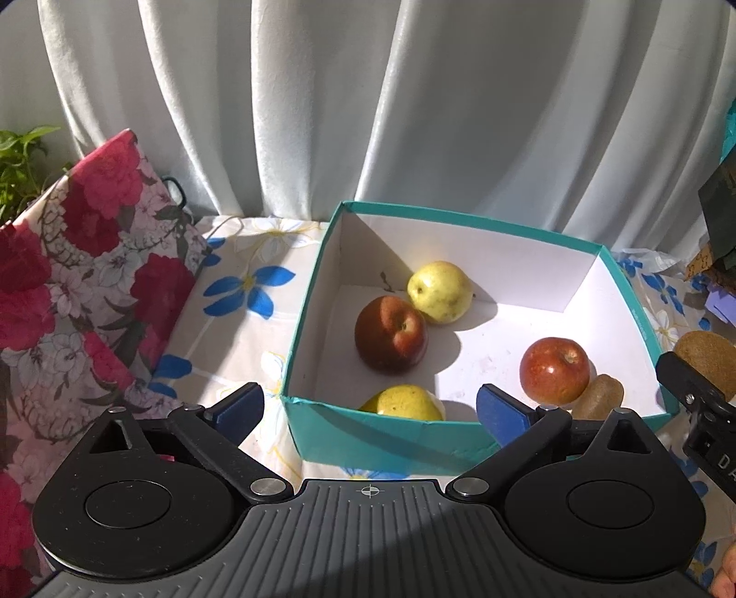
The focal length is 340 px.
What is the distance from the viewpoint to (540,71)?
0.312 m

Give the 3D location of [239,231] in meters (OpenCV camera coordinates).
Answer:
(-0.178, -0.101, 0.447)

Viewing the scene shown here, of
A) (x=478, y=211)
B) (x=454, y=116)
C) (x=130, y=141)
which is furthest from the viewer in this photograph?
(x=478, y=211)

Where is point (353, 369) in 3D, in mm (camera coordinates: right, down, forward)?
(-14, 60, 312)

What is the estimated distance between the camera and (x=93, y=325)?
239mm

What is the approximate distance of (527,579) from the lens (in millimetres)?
36

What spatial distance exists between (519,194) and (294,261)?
0.333m

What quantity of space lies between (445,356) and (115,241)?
13.50 inches

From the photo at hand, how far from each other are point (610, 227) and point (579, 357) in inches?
13.59

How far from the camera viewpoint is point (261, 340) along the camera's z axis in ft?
1.075

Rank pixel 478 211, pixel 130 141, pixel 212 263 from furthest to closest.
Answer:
pixel 478 211, pixel 212 263, pixel 130 141

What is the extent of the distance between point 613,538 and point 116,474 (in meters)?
0.101

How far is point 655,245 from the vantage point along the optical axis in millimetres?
490

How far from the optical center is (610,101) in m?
0.317

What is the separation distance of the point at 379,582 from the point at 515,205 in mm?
517

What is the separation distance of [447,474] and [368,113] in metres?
0.375

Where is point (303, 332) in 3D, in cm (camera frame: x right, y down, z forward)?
(-4.2, 1.9, 22.2)

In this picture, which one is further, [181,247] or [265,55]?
[181,247]

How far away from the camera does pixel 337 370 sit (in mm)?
310

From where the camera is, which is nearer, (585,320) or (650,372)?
(650,372)

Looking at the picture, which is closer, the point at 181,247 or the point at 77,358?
the point at 77,358

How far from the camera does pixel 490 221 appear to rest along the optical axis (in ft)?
1.015

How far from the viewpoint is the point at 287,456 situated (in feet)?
0.805
